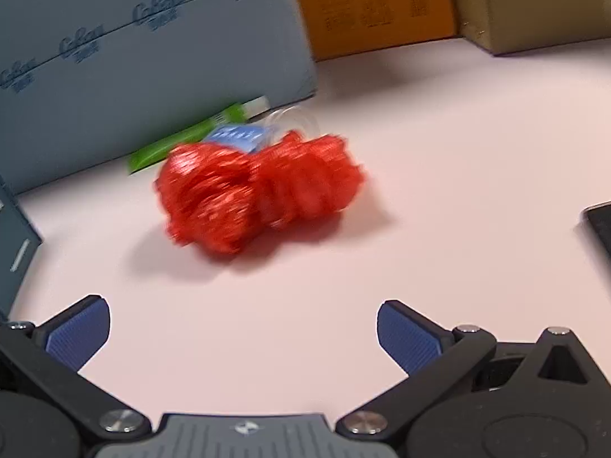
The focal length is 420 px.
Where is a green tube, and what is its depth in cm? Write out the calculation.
Position in the image: (239, 112)
Edge pixels: (128, 164), (267, 100)
Apparent span = sqrt((267 - 128)**2 + (164 - 100)**2) = 153 px
True span ~ 16.3 cm
Depth = focal length * true span / apparent span = 420 * 16.3 / 153 = 44.7 cm
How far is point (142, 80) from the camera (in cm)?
41.5
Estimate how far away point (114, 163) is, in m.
0.47
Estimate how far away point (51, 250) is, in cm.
36.1
